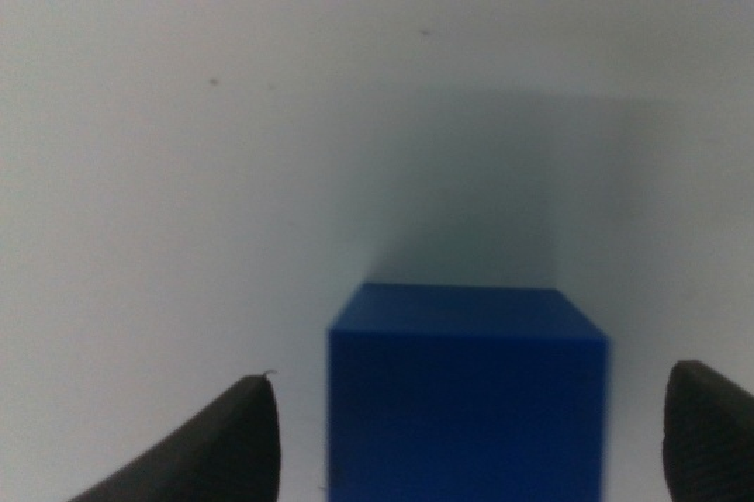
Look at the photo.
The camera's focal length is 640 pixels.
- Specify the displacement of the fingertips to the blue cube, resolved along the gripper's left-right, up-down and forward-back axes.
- 0.2cm left, 0.7cm up, 0.4cm forward
